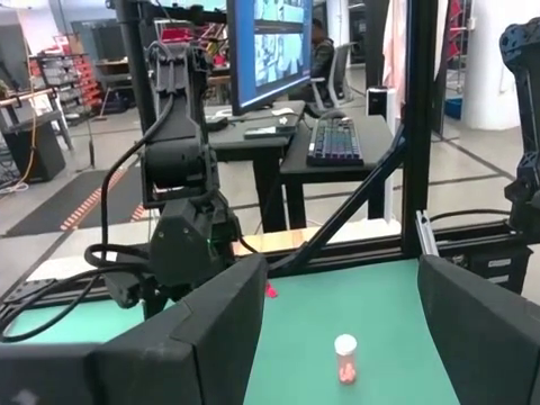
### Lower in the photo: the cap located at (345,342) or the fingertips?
the cap located at (345,342)

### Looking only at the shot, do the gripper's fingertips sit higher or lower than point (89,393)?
higher

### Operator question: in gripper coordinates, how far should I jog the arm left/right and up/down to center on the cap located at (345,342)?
3.3 cm right / 25.9 cm down

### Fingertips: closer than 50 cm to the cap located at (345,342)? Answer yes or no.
yes

